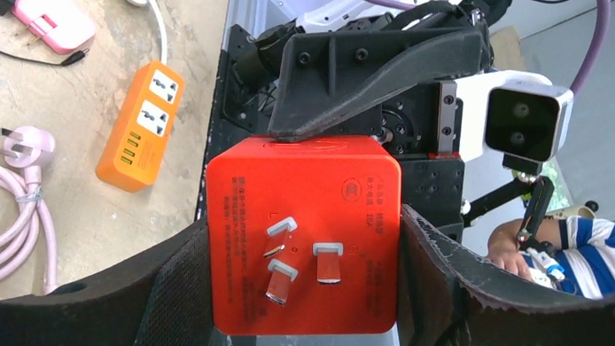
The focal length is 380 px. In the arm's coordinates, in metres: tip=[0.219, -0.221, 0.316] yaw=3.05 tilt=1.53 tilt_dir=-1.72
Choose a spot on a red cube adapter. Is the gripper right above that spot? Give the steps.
Red cube adapter: at (304, 197)
Where the gripper would land: (2, 322)
Error right in the image ≈ -0.027 m (as if seen from straight overhead; perspective puts the point's pixel right of the landing spot)
Error up in the image ≈ -0.013 m (as if seen from straight overhead; perspective puts the point's pixel above the landing spot)
Image right, in the arm's axes = (cos(yaw), sin(yaw)) = (cos(3.05), sin(3.05)) = (-0.996, 0.091)
Image up, in the arm's axes = (-sin(yaw), cos(yaw)) = (-0.091, -0.996)
Move = error right * image right + error up * image up = -0.027 * (-0.996, 0.091) + (-0.013) * (-0.091, -0.996) = (0.028, 0.010) m
Goal = tip + move = (0.219, -0.221) + (0.028, 0.010) = (0.247, -0.211) m
Distance to move = sqrt(0.028^2 + 0.010^2) = 0.030 m
Lined up (within 0.02 m)? 0.030 >= 0.02, so no
